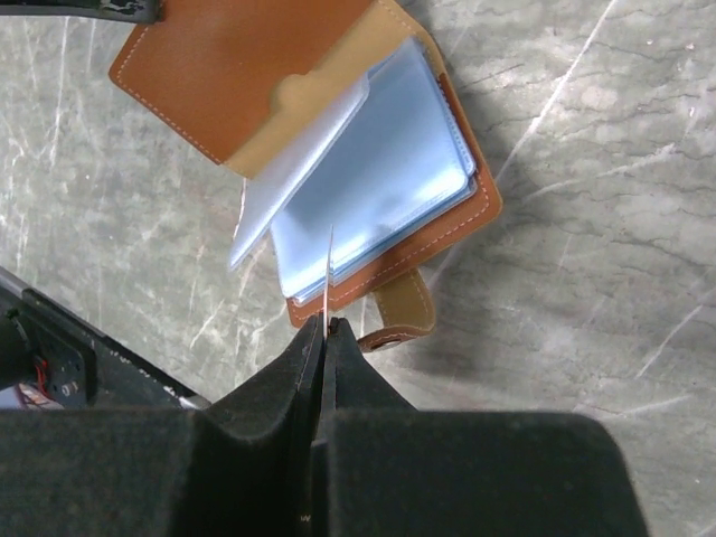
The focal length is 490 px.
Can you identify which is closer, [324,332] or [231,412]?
[231,412]

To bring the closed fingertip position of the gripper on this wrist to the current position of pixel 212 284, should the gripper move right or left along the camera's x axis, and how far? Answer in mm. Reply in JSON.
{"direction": "left", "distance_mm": 76}

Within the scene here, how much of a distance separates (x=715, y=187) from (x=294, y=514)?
5.91 inches

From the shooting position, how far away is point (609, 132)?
0.155 metres

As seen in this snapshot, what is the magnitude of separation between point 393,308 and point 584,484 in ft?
0.482

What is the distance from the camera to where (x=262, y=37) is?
0.597ft

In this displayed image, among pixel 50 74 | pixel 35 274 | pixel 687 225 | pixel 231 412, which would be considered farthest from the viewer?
pixel 35 274

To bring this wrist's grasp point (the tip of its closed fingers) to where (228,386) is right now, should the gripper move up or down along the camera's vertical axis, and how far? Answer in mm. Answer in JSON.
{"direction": "down", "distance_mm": 54}

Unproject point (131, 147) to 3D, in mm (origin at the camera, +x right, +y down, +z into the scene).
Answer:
(-139, -75, 293)

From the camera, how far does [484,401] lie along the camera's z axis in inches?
7.91

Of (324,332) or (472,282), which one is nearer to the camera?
(324,332)

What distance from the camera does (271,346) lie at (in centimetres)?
26.4

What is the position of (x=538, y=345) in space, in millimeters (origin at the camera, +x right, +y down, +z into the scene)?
(68, 29, 183)

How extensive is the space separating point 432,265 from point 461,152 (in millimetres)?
58

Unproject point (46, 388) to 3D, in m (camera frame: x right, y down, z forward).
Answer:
(-0.276, 0.106, 0.420)

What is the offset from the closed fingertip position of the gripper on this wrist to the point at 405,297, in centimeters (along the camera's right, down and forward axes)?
(2.7, -0.8, 2.9)

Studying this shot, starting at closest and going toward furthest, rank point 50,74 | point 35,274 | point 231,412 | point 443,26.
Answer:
1. point 231,412
2. point 443,26
3. point 50,74
4. point 35,274

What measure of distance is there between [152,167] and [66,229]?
0.417 feet

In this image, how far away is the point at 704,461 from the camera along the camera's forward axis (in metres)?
0.162

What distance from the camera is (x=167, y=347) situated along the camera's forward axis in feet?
1.054

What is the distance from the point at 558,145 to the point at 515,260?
0.043m

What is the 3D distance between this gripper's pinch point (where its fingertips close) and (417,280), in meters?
0.046

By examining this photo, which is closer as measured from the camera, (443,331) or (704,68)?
(704,68)

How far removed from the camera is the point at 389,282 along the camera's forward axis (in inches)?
6.96

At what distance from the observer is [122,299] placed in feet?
1.113

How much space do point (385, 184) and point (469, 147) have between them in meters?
0.030

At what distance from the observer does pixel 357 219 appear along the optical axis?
17.0 cm
